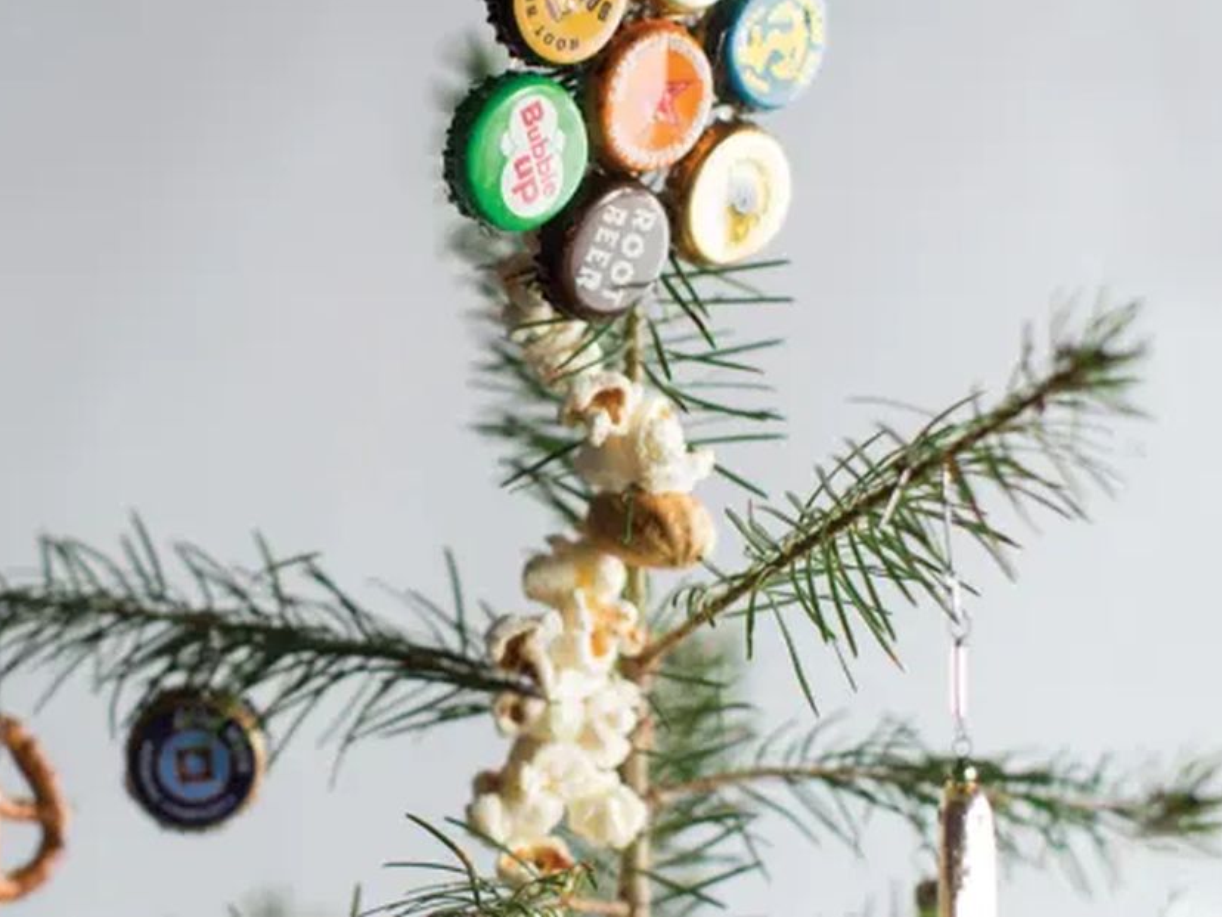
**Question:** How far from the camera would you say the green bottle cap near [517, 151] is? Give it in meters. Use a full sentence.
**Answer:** From where the picture was taken, the green bottle cap near [517, 151] is about 0.749 m away.

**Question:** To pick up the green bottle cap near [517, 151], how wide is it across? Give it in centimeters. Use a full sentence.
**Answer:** For the green bottle cap near [517, 151], the width is 3.1 cm.

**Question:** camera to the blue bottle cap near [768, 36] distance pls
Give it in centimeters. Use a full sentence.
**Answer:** The depth of the blue bottle cap near [768, 36] is 77.6 cm.

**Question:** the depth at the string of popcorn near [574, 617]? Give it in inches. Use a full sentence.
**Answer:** The string of popcorn near [574, 617] is at a depth of 30.1 in.

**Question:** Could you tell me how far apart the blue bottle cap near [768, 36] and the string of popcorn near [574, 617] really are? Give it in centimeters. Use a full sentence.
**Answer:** The direct distance between the blue bottle cap near [768, 36] and the string of popcorn near [574, 617] works out to 12.3 cm.

